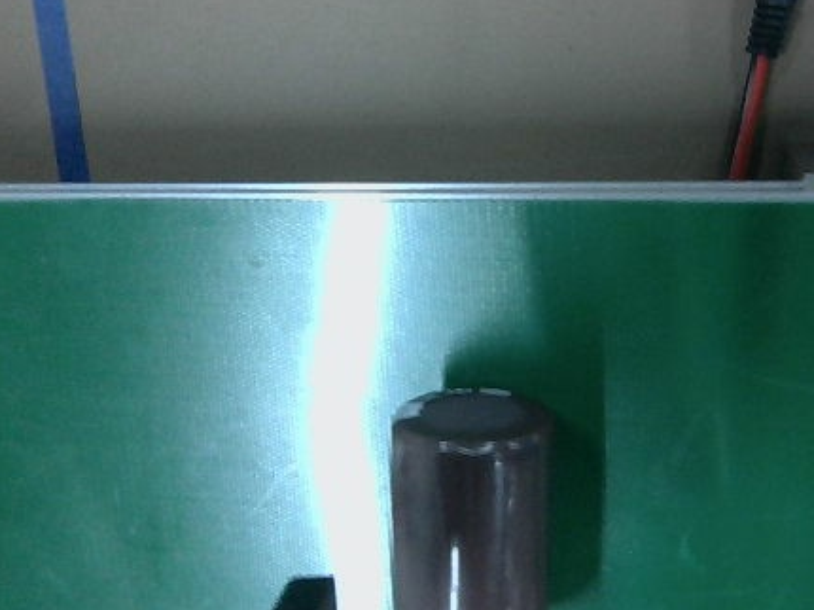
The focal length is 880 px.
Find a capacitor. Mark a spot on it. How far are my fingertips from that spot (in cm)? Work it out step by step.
Where the fingertips would meet: pixel (596, 588), depth ≈ 16.0 cm
Capacitor: pixel (470, 449), depth ≈ 15.7 cm
Forward = object depth − fingertip depth = 15.7 − 16.0 = -0.3 cm
Right of the fingertips ≈ -2.3 cm
Down from the fingertips ≈ -2.6 cm
Total distance = √(forward² + right² + down²) = √((-0.3)² + (-2.3)² + (-2.6)²) = 3.5 cm
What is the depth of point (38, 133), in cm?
26.2
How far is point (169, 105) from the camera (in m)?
0.252
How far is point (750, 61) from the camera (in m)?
0.217
